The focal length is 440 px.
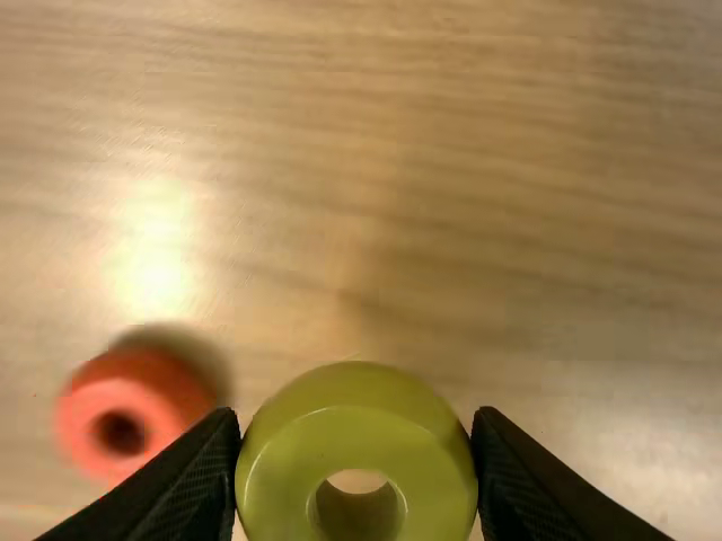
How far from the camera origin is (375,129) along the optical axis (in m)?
0.118

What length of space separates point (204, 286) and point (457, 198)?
0.260ft

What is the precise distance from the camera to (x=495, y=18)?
0.357ft

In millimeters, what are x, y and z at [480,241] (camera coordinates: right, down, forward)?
(36, -9, 126)

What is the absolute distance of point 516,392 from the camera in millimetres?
141

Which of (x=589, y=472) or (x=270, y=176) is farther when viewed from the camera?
(x=589, y=472)

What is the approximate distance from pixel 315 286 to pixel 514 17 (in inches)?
3.50

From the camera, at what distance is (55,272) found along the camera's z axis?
0.134 m

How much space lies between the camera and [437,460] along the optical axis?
0.254 feet

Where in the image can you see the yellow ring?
(359, 395)

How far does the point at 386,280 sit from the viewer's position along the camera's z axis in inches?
5.16

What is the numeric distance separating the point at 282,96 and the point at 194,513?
0.098m

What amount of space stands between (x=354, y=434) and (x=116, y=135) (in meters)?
0.103

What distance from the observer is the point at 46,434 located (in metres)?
0.153

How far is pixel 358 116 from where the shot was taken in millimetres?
117

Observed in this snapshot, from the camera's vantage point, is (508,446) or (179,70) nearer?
(508,446)

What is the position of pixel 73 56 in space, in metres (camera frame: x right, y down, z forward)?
(-0.074, -0.057, 0.115)

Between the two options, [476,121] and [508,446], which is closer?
[508,446]
